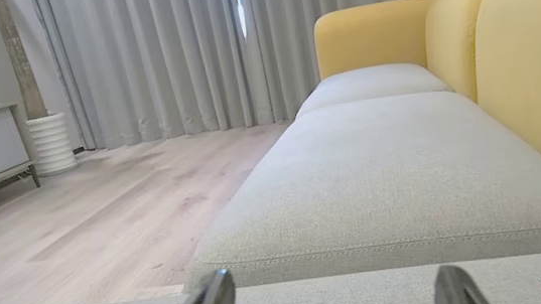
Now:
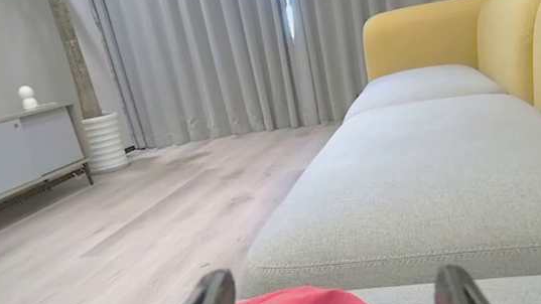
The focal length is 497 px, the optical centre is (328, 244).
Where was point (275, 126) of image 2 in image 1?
[229, 125]
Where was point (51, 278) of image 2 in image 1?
out of view
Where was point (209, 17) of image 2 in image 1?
[158, 15]
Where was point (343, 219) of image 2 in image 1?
[288, 214]
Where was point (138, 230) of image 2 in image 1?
[88, 232]
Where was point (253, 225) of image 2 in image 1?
[207, 225]
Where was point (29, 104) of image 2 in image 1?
out of view
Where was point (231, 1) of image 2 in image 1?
out of view
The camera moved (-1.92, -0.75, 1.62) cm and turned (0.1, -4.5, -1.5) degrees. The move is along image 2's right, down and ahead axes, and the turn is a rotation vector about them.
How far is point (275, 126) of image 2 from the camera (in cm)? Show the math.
In image 1: (229, 125)
Lens distortion: small
Without the rotation = (229, 125) rotated by (-0.1, 4.5, 1.5) degrees = (272, 125)
Parallax in x = 272 - 275 = -3 px, too small to triangulate
Depth ~ 376.0 cm
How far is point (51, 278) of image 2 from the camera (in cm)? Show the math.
In image 1: out of view, so can't triangulate
Depth ~ 166.0 cm
